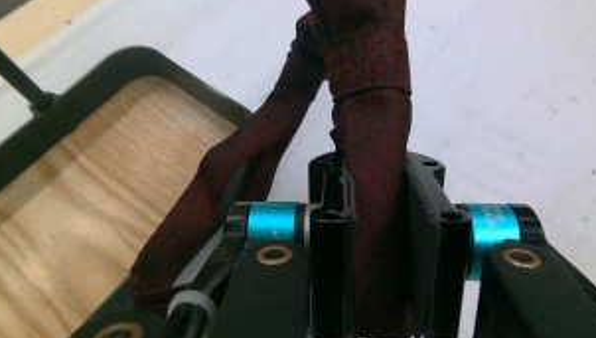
Between the tray located at (60,218) and pixel (184,309), what's closest to the camera?
=> pixel (184,309)
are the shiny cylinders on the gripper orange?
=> No, they're bright blue.
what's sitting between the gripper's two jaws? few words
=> a strip of dark red fabric
Range to pixel (553,159) (cm)?
=> 20.4
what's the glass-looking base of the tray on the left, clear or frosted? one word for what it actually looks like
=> Wood
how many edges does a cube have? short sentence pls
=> A cube has 12 edges.
